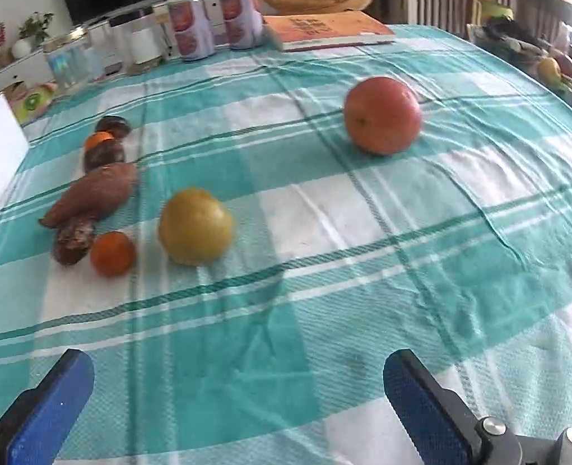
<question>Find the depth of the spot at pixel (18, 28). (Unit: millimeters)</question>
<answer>1876 mm</answer>
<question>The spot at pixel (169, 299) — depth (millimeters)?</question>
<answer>205 mm</answer>
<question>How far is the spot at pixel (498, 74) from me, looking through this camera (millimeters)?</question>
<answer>443 mm</answer>
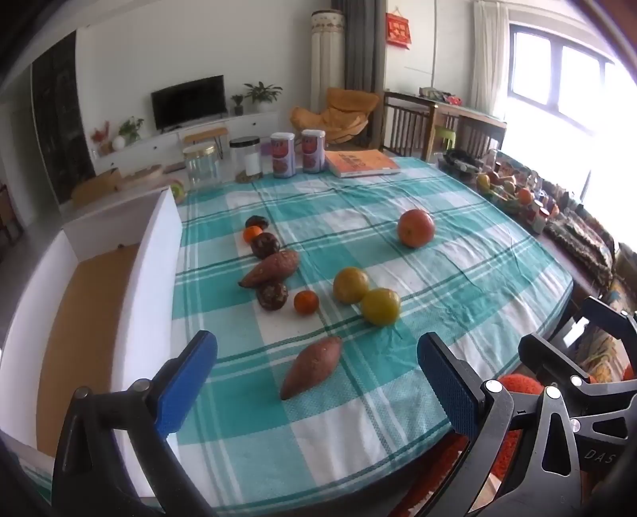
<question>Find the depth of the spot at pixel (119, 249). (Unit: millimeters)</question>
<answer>406 mm</answer>
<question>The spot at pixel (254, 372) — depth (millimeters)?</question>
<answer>255 mm</answer>
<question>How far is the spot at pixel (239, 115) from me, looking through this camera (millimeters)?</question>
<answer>2384 mm</answer>
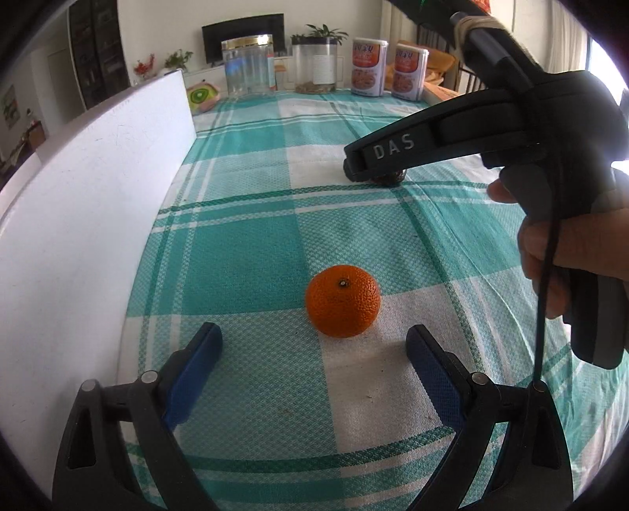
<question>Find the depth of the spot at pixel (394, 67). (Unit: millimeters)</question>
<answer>346 mm</answer>
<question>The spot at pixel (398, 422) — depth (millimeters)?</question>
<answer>86 mm</answer>
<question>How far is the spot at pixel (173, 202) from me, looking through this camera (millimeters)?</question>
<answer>182 mm</answer>
